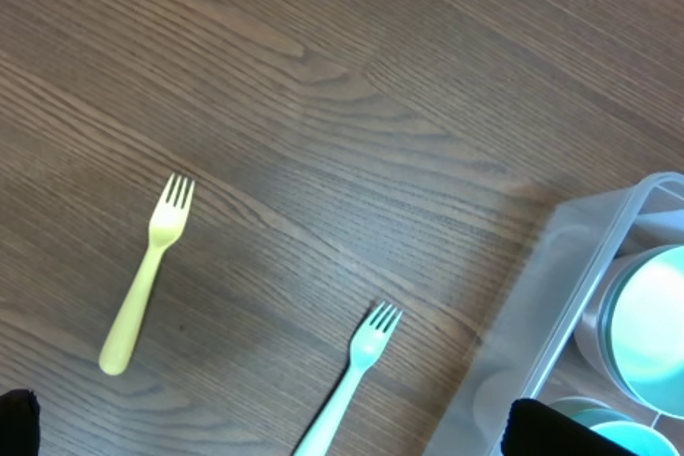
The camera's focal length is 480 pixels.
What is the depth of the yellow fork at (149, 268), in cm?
36.6
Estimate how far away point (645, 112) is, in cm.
38.5
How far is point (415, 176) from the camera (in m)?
0.38
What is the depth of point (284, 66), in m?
0.37
